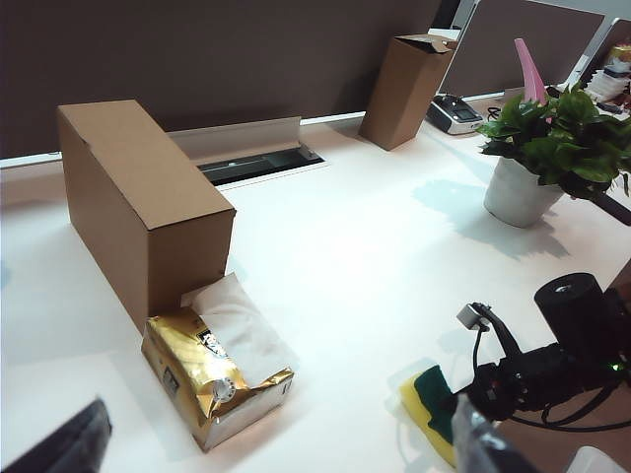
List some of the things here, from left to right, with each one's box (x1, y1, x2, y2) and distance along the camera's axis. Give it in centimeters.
1. brown cardboard box: [58, 101, 236, 332], 40.3 cm
2. gold foil package: [142, 307, 294, 450], 42.4 cm
3. black electronic device: [198, 145, 323, 185], 87.2 cm
4. brown cardboard box: [359, 34, 456, 151], 98.3 cm
5. black electronic device: [427, 94, 484, 134], 130.4 cm
6. green potted plant: [478, 85, 631, 227], 81.5 cm
7. pink plastic object: [515, 38, 547, 104], 102.1 cm

